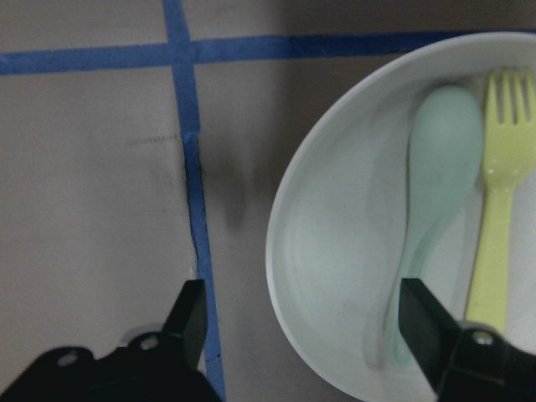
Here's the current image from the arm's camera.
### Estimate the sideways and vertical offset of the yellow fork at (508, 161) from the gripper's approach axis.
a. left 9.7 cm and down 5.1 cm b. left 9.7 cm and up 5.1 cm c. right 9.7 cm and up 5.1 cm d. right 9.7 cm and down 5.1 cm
c.

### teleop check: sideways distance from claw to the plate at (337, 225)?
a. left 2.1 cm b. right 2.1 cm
b.

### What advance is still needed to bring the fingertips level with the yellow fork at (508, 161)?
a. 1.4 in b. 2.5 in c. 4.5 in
a.

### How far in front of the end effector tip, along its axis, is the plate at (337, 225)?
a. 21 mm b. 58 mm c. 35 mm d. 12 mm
b.

